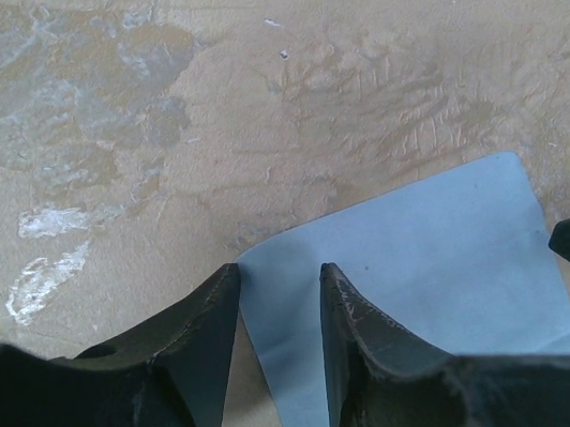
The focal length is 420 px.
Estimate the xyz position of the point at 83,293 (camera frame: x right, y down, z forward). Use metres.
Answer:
(-0.069, 0.027, 0.146)

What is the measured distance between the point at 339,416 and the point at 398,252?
9.1cm

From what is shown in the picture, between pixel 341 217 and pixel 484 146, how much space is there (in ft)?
0.24

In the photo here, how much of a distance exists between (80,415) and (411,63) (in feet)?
0.56

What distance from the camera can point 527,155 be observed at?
0.590ft

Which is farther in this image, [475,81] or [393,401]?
[475,81]

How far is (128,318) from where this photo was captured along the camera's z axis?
0.15 metres

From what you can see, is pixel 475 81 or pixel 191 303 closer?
pixel 191 303

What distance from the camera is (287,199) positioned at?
0.16 m

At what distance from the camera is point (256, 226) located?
6.19 inches

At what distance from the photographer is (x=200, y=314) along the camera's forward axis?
0.318 ft

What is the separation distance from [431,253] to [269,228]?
2.67 inches

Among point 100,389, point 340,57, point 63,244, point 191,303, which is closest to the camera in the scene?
point 100,389

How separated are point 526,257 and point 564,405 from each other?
169mm

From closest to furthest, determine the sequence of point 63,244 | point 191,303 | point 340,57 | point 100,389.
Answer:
point 100,389, point 191,303, point 63,244, point 340,57

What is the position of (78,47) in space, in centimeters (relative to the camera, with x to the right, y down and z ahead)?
(-7.3, -5.9, 14.8)

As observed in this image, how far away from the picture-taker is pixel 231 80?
15.8 centimetres

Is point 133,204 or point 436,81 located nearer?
point 133,204

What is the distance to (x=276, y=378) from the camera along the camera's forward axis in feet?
0.51

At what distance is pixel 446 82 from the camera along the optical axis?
17.4cm

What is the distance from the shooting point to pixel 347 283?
126mm

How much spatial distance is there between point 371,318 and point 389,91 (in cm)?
10.7

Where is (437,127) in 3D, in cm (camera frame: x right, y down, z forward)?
(6.5, -3.6, 17.2)
